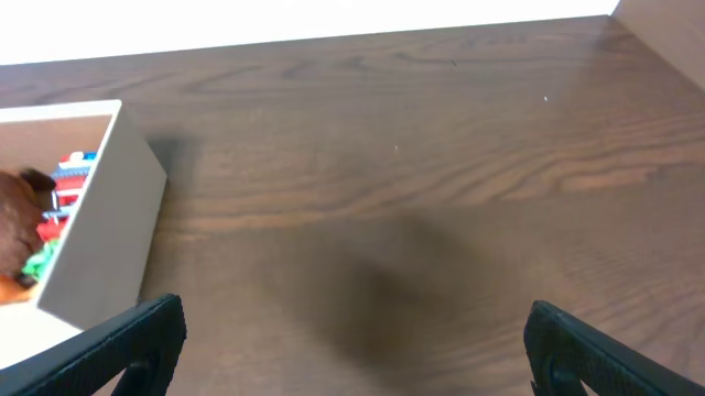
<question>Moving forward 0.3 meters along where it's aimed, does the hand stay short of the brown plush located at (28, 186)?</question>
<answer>nope</answer>
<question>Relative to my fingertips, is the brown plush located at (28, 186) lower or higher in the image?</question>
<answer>The brown plush located at (28, 186) is higher in the image.</answer>
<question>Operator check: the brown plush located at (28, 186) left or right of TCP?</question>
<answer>I'm going with left.</answer>
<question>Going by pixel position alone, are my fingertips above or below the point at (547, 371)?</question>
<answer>In the 2D image, the fingertips are above the point at (547, 371).</answer>
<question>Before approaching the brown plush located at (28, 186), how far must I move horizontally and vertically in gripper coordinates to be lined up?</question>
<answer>Go 0.293 meters left and 0.054 meters down.</answer>
